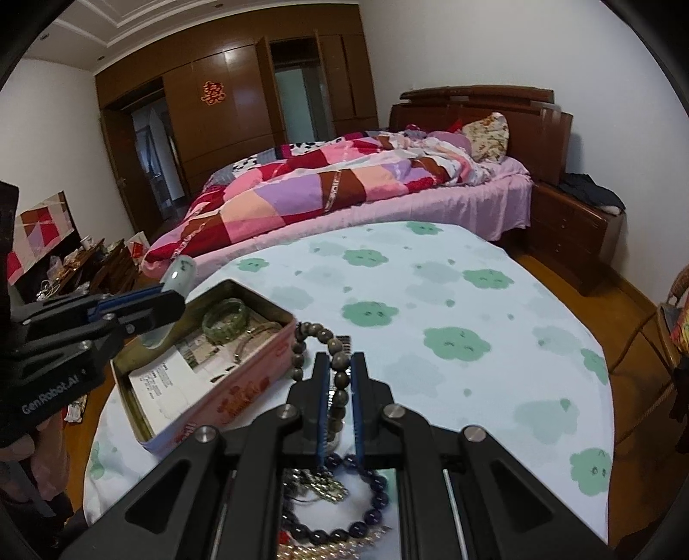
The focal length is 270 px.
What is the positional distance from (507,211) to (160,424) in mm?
1552

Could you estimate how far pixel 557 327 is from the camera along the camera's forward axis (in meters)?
0.219

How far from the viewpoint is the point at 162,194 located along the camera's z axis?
375.2cm

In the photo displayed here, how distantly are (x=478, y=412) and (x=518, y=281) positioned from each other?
0.657ft

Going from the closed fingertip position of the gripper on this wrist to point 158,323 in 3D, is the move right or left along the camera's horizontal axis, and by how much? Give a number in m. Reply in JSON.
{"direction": "left", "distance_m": 0.100}

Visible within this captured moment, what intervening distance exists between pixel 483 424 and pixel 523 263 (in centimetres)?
149.4

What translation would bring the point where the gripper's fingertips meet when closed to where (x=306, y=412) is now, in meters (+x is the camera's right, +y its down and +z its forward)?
(-0.011, 0.002, -0.049)

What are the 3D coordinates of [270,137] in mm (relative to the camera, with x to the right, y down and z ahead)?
(-823, -1961, 2821)

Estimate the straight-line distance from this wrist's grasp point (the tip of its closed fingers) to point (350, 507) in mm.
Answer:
119

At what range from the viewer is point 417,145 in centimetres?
136.7

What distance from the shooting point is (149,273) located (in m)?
0.865

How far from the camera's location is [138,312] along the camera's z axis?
11.1 cm

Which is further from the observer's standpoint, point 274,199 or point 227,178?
point 227,178

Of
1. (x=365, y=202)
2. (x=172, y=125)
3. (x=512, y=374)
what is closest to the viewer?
(x=512, y=374)

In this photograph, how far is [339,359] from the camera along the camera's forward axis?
11.7 centimetres

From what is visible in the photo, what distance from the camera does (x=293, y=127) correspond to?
340.3cm

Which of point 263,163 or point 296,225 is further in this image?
point 263,163

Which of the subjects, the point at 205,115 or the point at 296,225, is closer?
the point at 296,225

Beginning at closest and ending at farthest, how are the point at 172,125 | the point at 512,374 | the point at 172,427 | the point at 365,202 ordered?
1. the point at 172,427
2. the point at 512,374
3. the point at 365,202
4. the point at 172,125

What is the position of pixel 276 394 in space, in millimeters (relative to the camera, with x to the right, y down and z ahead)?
(-58, 97, 239)

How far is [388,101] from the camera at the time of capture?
8.705ft

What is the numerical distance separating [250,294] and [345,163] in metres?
1.057

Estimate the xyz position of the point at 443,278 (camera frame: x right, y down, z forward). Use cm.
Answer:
(14.2, -2.1, 33.1)

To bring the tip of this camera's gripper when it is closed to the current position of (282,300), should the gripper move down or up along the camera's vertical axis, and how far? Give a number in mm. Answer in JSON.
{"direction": "up", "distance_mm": 29}

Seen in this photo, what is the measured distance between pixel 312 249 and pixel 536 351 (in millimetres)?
367

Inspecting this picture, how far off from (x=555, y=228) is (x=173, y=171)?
5.474 m

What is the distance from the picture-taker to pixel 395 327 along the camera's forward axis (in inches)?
11.16
